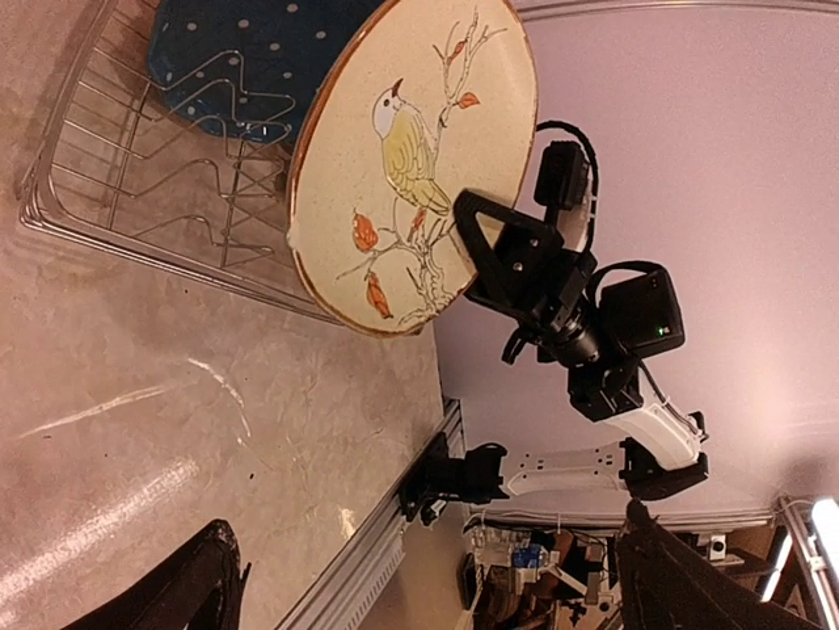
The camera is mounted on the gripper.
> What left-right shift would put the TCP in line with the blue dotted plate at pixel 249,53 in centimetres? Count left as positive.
+12
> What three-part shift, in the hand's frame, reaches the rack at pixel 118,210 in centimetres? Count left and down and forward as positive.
[+21, -3, +22]
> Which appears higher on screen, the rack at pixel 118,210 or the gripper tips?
the rack at pixel 118,210
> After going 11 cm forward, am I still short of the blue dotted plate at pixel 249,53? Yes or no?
yes
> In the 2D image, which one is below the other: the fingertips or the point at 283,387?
the fingertips
